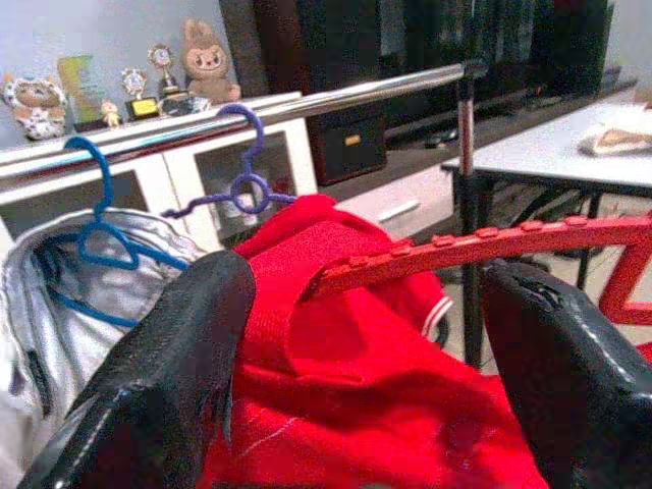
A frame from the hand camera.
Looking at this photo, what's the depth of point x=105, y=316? 0.370 meters
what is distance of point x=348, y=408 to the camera 0.101 meters
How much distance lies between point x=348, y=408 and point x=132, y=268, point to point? 0.314 meters
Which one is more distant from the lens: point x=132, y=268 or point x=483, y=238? Point x=132, y=268
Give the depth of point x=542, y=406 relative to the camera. 0.073 meters
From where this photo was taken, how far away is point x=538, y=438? 0.075 meters
